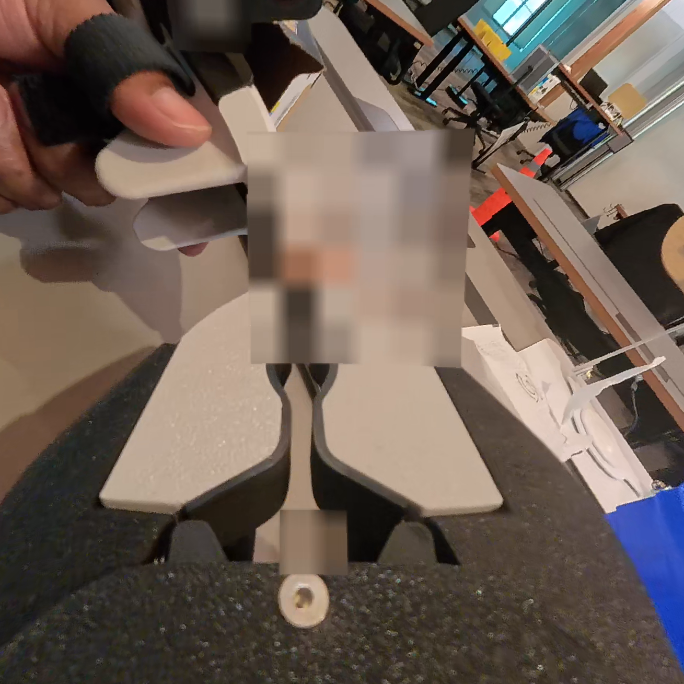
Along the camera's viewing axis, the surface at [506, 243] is 146 in out.
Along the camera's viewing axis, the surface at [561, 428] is 16 in out.
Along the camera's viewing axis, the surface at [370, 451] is 3 in out.
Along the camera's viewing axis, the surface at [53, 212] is 7 in out.
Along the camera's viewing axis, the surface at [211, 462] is 3 in out.
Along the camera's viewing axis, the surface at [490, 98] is 157 in out.
